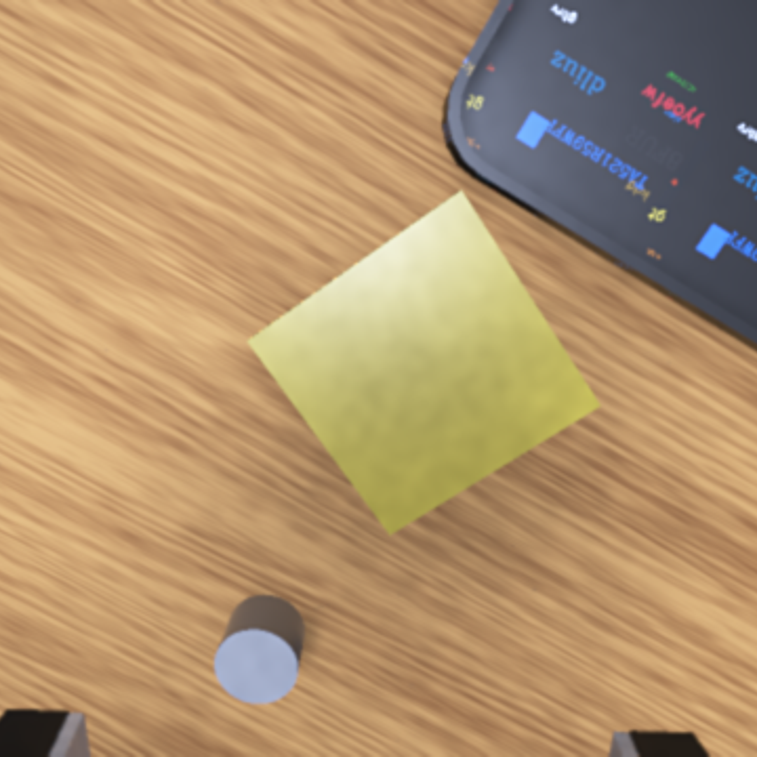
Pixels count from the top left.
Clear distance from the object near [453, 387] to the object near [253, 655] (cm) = 5 centimeters
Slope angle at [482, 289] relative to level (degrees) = 0 degrees
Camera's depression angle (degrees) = 76 degrees
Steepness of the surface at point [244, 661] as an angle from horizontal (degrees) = 0 degrees
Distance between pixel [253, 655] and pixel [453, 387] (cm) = 13 centimeters
